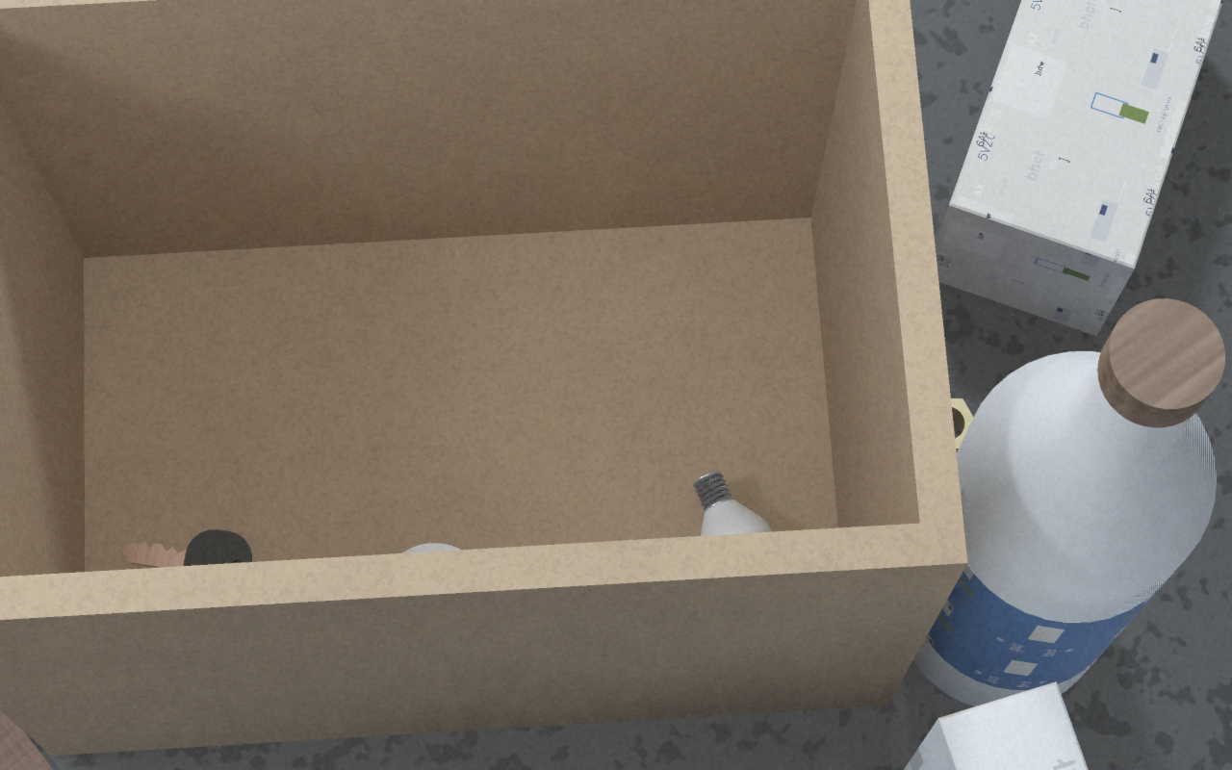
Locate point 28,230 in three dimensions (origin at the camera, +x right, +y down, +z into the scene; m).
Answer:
(-0.198, -0.052, 0.909)

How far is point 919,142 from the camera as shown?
31.41 inches

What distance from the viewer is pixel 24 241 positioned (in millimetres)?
901

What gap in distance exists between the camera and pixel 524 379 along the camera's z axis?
100.3 centimetres

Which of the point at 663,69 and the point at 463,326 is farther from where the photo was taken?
the point at 463,326

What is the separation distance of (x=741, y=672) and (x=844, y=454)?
0.326ft

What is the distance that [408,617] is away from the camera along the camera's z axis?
2.567 feet

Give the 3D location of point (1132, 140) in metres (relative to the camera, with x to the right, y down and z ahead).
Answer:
(0.183, -0.087, 0.953)

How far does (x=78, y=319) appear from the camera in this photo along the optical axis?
1.00 m

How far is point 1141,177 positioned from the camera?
37.37 inches

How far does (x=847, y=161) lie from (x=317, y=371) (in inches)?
9.03

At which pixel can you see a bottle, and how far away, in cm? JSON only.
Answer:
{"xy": [1077, 503], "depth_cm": 76.3}

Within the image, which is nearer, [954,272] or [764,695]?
[764,695]

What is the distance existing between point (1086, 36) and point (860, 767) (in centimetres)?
27.4

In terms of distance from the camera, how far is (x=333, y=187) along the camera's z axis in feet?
3.16

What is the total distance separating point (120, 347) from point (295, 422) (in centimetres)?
7.2

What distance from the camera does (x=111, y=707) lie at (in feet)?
2.90

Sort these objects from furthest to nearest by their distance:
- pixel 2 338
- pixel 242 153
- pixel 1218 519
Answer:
pixel 1218 519, pixel 242 153, pixel 2 338
